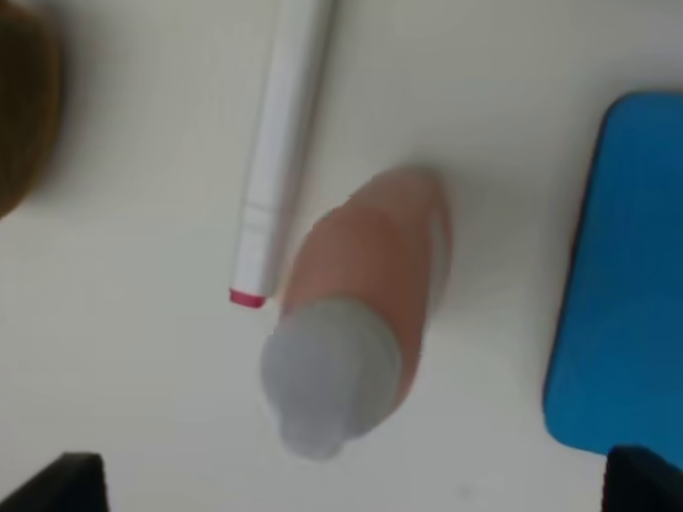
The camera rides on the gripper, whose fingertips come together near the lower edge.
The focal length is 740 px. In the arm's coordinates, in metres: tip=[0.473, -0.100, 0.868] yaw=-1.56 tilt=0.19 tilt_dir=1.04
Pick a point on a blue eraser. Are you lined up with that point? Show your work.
Blue eraser: pixel (639, 334)
Spot straight below the gripper: (375, 425)
Gap right in the picture ≈ 0.068 m
Gap up in the picture ≈ -0.010 m (measured parallel to the ground, though from here the point appears above the landing spot)
Picture right, in the arm's axes = (cos(yaw), sin(yaw)) = (cos(-1.56), sin(-1.56)) = (0.011, -1.000)
Picture up, in the arm's axes = (-sin(yaw), cos(yaw)) = (1.000, 0.011)
Move = gap right × picture right + gap up × picture up = 0.068 × (0.011, -1.000) + (-0.010) × (1.000, 0.011) = (-0.009, -0.068) m
Goal = tip + move = (0.473, -0.100) + (-0.009, -0.068) = (0.464, -0.168) m
Length of the move = √((-0.009)² + (-0.068)²) = 0.069 m
Lined up (within 0.02 m)? 0.069 ≥ 0.02, so no
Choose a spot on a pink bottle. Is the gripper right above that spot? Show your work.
Pink bottle: pixel (363, 289)
Spot straight below the gripper: (375, 425)
Gap right in the picture ≈ -0.005 m
Gap up in the picture ≈ 0.020 m
Picture right, in the arm's axes = (cos(yaw), sin(yaw)) = (cos(-1.56), sin(-1.56)) = (0.011, -1.000)
Picture up, in the arm's axes = (-sin(yaw), cos(yaw)) = (1.000, 0.011)
Move = gap right × picture right + gap up × picture up = -0.005 × (0.011, -1.000) + 0.020 × (1.000, 0.011) = (0.020, 0.005) m
Goal = tip + move = (0.473, -0.100) + (0.020, 0.005) = (0.493, -0.095) m
Length of the move = √(0.020² + 0.005²) = 0.021 m
Lined up (within 0.02 m)? 0.021 ≥ 0.02, so no
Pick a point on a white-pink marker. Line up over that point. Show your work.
White-pink marker: pixel (286, 137)
Spot straight below the gripper: (375, 425)
Gap right in the picture ≈ -0.041 m
Gap up in the picture ≈ 0.045 m
Picture right, in the arm's axes = (cos(yaw), sin(yaw)) = (cos(-1.56), sin(-1.56)) = (0.011, -1.000)
Picture up, in the arm's axes = (-sin(yaw), cos(yaw)) = (1.000, 0.011)
Move = gap right × picture right + gap up × picture up = -0.041 × (0.011, -1.000) + 0.045 × (1.000, 0.011) = (0.045, 0.041) m
Goal = tip + move = (0.473, -0.100) + (0.045, 0.041) = (0.518, -0.059) m
Length of the move = √(0.045² + 0.041²) = 0.061 m
Lined up before moving (within 0.02 m)? 0.061 ≥ 0.02, so no
